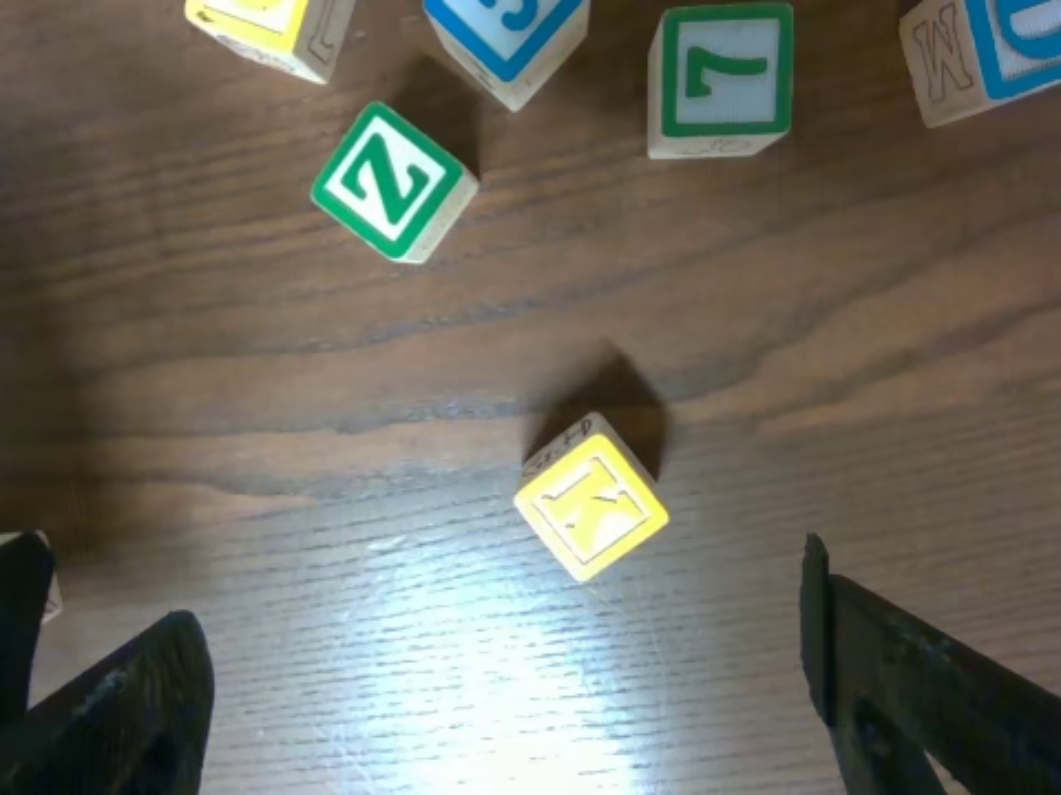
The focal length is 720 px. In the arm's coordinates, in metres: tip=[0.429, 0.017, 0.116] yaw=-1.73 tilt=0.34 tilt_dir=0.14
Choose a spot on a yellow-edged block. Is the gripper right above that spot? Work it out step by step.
Yellow-edged block: pixel (589, 504)
Spot straight below the gripper: (524, 490)
Offset right in the picture ≈ 0.017 m
Offset up in the picture ≈ -0.003 m
Picture right, in the arm's axes = (cos(yaw), sin(yaw)) = (cos(-1.73), sin(-1.73)) = (-0.159, -0.987)
Picture up, in the arm's axes = (-sin(yaw), cos(yaw)) = (0.987, -0.159)
Move = offset right · picture right + offset up · picture up = 0.017 · (-0.159, -0.987) + (-0.003) · (0.987, -0.159) = (-0.006, -0.016) m
New position = tip + move = (0.429, 0.017) + (-0.006, -0.016) = (0.423, 0.001) m
Distance to move = √((-0.006)² + (-0.016)²) = 0.017 m
Lined up (within 0.02 m)? 0.017 < 0.02, so yes
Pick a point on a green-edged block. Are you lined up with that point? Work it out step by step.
Green-edged block: pixel (396, 188)
Spot straight below the gripper: (524, 490)
Offset right in the picture ≈ -0.033 m
Offset up in the picture ≈ 0.077 m
Picture right, in the arm's axes = (cos(yaw), sin(yaw)) = (cos(-1.73), sin(-1.73)) = (-0.159, -0.987)
Picture up, in the arm's axes = (-sin(yaw), cos(yaw)) = (0.987, -0.159)
Move = offset right · picture right + offset up · picture up = -0.033 · (-0.159, -0.987) + 0.077 · (0.987, -0.159) = (0.081, 0.020) m
New position = tip + move = (0.429, 0.017) + (0.081, 0.020) = (0.510, 0.037) m
Distance to move = √(0.081² + 0.020²) = 0.083 m
Lined up (within 0.02 m)? 0.083 ≥ 0.02, so no
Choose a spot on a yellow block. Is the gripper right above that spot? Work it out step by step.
Yellow block: pixel (264, 32)
Spot straight below the gripper: (524, 490)
Offset right in the picture ≈ -0.065 m
Offset up in the picture ≈ 0.115 m
Picture right, in the arm's axes = (cos(yaw), sin(yaw)) = (cos(-1.73), sin(-1.73)) = (-0.159, -0.987)
Picture up, in the arm's axes = (-sin(yaw), cos(yaw)) = (0.987, -0.159)
Move = offset right · picture right + offset up · picture up = -0.065 · (-0.159, -0.987) + 0.115 · (0.987, -0.159) = (0.124, 0.046) m
New position = tip + move = (0.429, 0.017) + (0.124, 0.046) = (0.553, 0.063) m
Distance to move = √(0.124² + 0.046²) = 0.132 m
Lined up (within 0.02 m)? 0.132 ≥ 0.02, so no
